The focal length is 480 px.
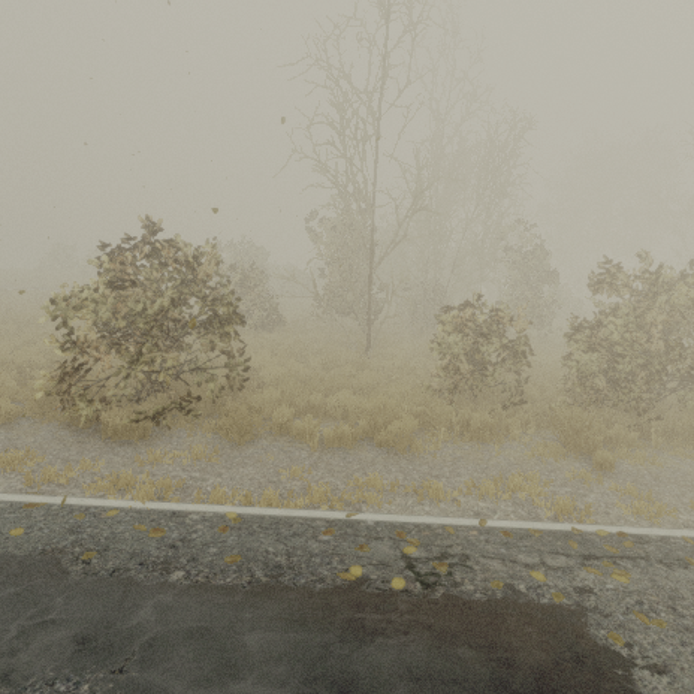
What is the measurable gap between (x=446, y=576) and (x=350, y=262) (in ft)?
42.7

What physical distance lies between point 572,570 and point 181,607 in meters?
3.39

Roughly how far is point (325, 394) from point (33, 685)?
7570 mm

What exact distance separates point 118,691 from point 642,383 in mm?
9819

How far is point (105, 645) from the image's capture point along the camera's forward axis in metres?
3.53

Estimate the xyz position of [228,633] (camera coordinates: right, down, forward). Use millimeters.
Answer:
(-830, 2016, 3665)

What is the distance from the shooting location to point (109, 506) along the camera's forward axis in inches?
214

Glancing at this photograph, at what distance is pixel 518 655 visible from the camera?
3524mm

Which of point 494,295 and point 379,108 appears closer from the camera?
point 379,108

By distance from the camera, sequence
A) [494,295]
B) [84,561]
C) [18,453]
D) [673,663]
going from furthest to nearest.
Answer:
[494,295] → [18,453] → [84,561] → [673,663]

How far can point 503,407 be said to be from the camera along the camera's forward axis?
962cm

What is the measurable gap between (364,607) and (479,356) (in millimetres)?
6720

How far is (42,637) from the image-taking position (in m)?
3.58

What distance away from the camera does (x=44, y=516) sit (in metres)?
5.17

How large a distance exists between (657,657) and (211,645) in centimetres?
316

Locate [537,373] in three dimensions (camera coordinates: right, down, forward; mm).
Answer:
(5058, 648, 12476)

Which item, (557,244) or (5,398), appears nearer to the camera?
(5,398)

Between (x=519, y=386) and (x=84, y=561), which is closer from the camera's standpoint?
(x=84, y=561)

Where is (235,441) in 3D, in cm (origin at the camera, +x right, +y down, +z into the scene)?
(-171, 144, 772)

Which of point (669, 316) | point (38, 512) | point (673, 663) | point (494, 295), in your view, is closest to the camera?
point (673, 663)

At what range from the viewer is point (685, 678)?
3.36 meters

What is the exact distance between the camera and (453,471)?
275 inches

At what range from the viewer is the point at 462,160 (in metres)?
21.5
